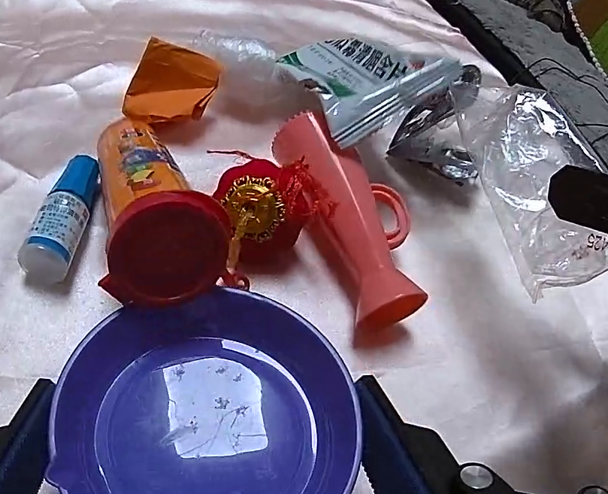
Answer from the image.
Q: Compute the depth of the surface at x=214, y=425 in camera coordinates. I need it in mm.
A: Its depth is about 114 mm.
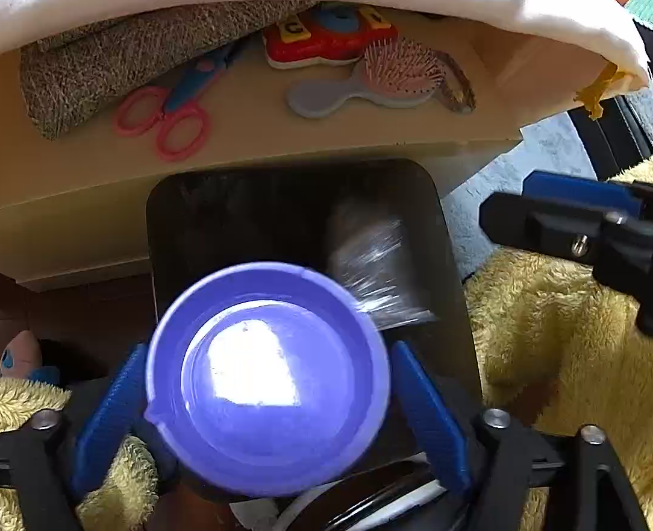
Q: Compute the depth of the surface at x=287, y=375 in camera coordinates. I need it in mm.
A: Its depth is about 121 mm.
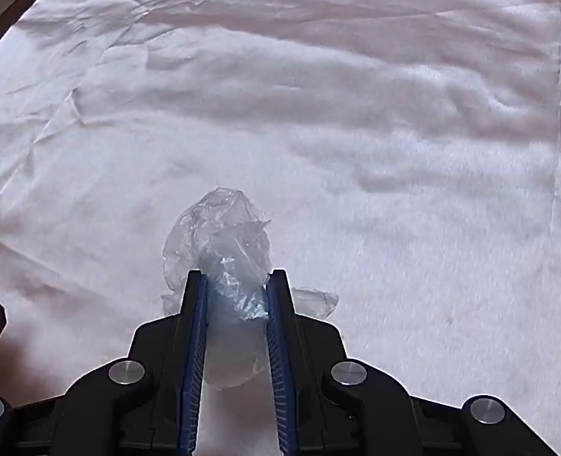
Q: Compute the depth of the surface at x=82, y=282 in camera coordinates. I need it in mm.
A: Its depth is about 204 mm.
